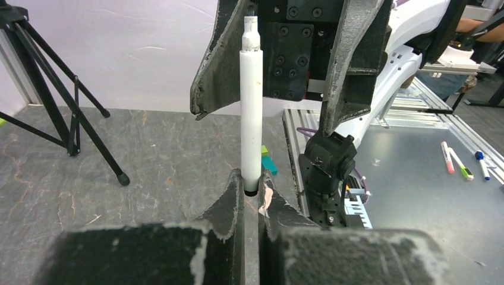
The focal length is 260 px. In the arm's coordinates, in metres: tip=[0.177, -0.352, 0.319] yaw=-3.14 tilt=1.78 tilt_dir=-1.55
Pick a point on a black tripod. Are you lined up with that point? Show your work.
Black tripod: pixel (23, 35)
Going straight down, the gripper lands at: (252, 175)
Error right in the picture ≈ -0.342 m
Error up in the picture ≈ 0.292 m
Picture right, in the arm's axes = (cos(yaw), sin(yaw)) = (cos(-3.14), sin(-3.14)) = (-1.000, -0.002)
Picture up, in the arm's axes = (-sin(yaw), cos(yaw)) = (0.002, -1.000)
Move = error right × picture right + error up × picture up = -0.342 × (-1.000, -0.002) + 0.292 × (0.002, -1.000) = (0.343, -0.291) m
Goal = tip + move = (0.177, -0.352) + (0.343, -0.291) = (0.520, -0.643) m
Distance to move = √(0.343² + (-0.291)²) = 0.450 m
Lined up (within 0.02 m)? 0.450 ≥ 0.02, so no
